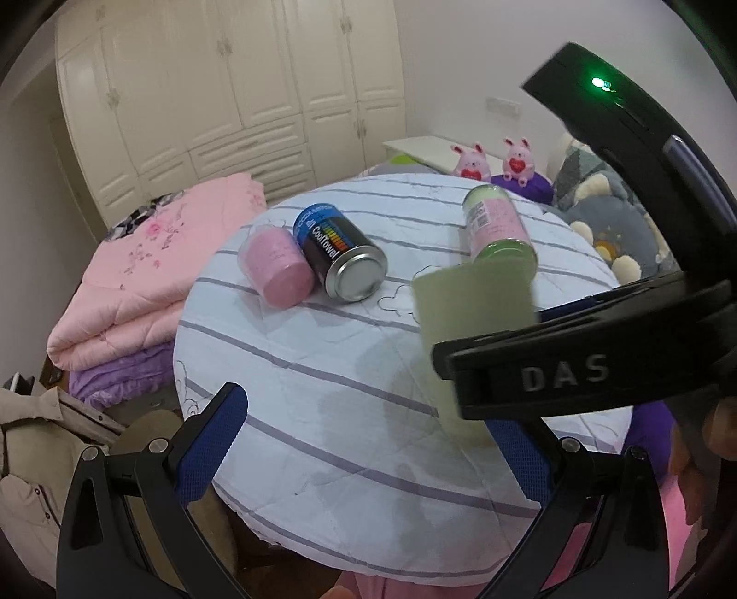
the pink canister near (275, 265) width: 5.8 centimetres
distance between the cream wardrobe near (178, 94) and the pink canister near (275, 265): 187.0 centimetres
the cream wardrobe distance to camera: 112.4 centimetres
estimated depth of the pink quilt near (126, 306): 62.6 centimetres
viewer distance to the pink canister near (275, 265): 25.9 centimetres
